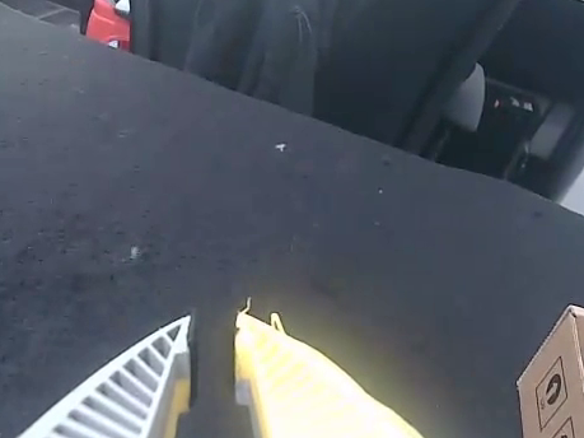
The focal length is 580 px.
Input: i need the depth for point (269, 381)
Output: 10.3 centimeters
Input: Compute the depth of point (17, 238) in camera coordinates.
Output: 32.9 centimeters
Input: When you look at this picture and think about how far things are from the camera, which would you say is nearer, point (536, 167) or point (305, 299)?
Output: point (305, 299)
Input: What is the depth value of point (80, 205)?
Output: 36.4 centimeters
